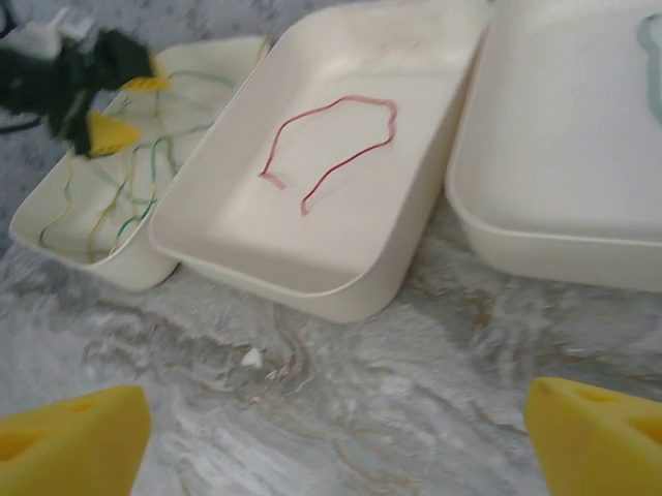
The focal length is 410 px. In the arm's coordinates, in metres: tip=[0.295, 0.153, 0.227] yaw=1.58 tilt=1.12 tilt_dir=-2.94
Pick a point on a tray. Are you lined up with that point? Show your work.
Tray: pixel (334, 262)
Spot straight below the gripper: (464, 491)
Offset right in the image ≈ -0.079 m
Offset up in the image ≈ 0.190 m
Image right, in the arm's axes = (cos(yaw), sin(yaw)) = (cos(1.58), sin(1.58)) = (-0.009, 1.000)
Image up, in the arm's axes = (-sin(yaw), cos(yaw)) = (-1.000, -0.009)
Move = offset right × image right + offset up × image up = -0.079 × (-0.009, 1.000) + 0.190 × (-1.000, -0.009) = (-0.189, -0.081) m
Goal = tip + move = (0.295, 0.153) + (-0.189, -0.081) = (0.106, 0.072) m
Distance to move = √((-0.189)² + (-0.081)²) = 0.206 m
Lined up (within 0.02 m)? 0.206 ≥ 0.02, so no
